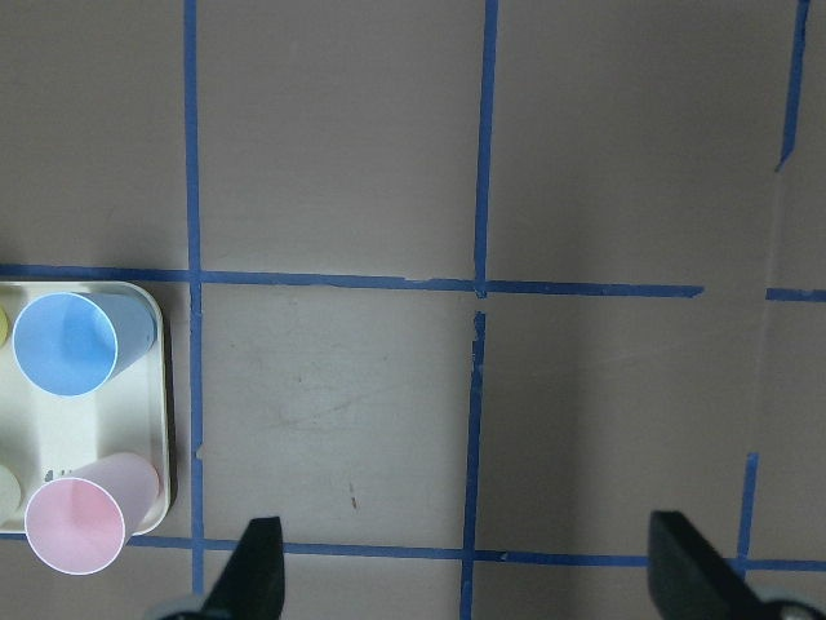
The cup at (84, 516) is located 43 cm from the end effector's fingertips.
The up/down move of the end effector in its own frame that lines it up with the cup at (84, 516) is 14 cm down.
